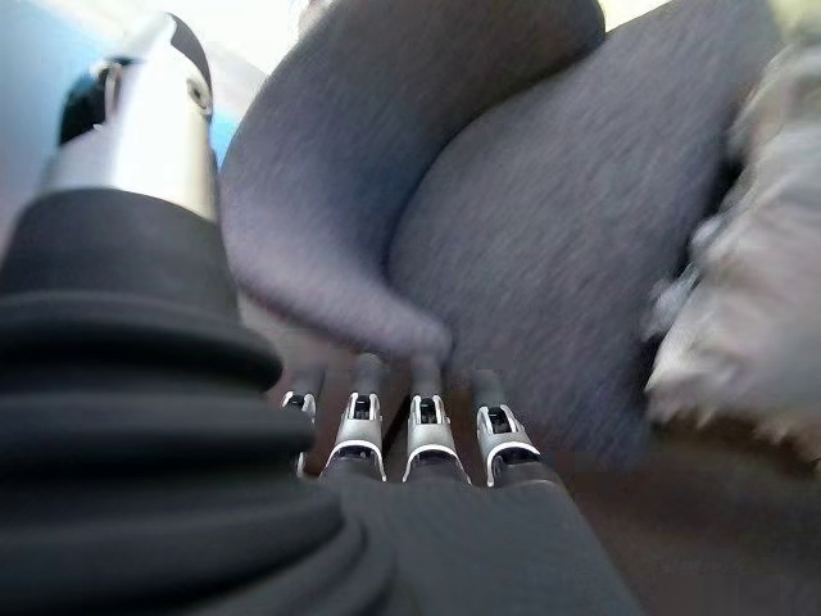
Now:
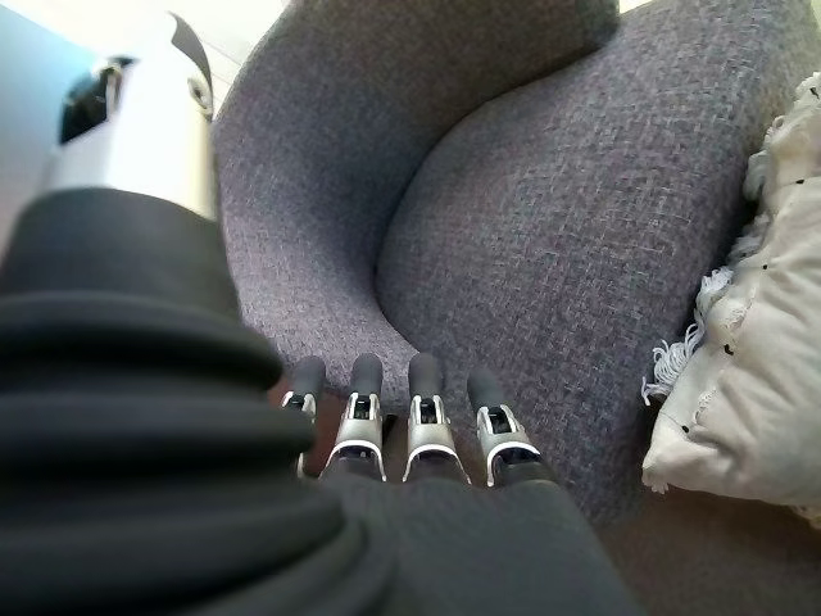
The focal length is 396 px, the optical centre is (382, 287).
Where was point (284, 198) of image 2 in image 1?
[300, 193]
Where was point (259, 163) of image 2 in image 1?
[278, 162]
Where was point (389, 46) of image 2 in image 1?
[401, 57]
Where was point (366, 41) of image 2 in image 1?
[380, 53]
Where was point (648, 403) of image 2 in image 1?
[647, 344]
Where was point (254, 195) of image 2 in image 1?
[272, 190]
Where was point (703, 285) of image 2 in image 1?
[695, 234]
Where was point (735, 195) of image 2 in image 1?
[717, 159]
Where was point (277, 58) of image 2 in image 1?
[299, 69]
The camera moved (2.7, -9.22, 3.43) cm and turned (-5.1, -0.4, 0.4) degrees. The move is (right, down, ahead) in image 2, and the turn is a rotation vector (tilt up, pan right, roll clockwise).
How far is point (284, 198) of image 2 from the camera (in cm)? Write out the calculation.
In image 1: (300, 193)
Lens distortion: small
Without the rotation = (300, 193) rotated by (5.1, 0.4, -0.4) degrees = (300, 156)
Shift in y = 156 - 198 = -42 px
Pixels from centre = 156 - 287 = -131 px
Depth = (focal length × move down - pixels from centre × move ahead) / shift = (396 × (-9.22) - (-131) × 3.43) / (-42) = (-3651.12 - (-449.33)) / (-42) = -3201.79 / (-42) = 76.2 cm
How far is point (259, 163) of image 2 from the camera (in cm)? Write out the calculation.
In image 1: (278, 162)
Lens distortion: small
Without the rotation = (278, 162) rotated by (5.1, 0.4, -0.4) degrees = (277, 123)
Shift in y = 123 - 163 = -40 px
Pixels from centre = 123 - 287 = -164 px
Depth = (focal length × move down - pixels from centre × move ahead) / shift = (396 × (-9.22) - (-164) × 3.43) / (-40) = (-3651.12 - (-562.52)) / (-40) = -3088.6 / (-40) = 77.2 cm
